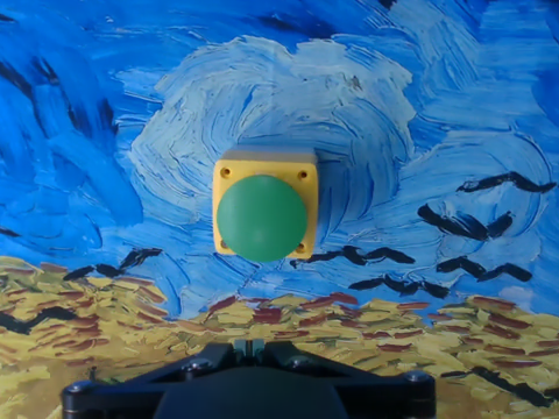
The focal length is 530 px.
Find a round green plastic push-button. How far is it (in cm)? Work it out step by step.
Pixel: (261, 213)
Edges: (221, 198), (302, 238)
Apparent span = sqrt((302 - 221)**2 + (238 - 198)**2) = 90 px
Physical span ~ 5.9 cm
Distance = focal length * physical span / apparent span = 530 * 5.9 / 90 = 34.7 cm
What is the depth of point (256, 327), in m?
0.46
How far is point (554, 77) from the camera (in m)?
0.38
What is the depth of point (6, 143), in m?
0.44
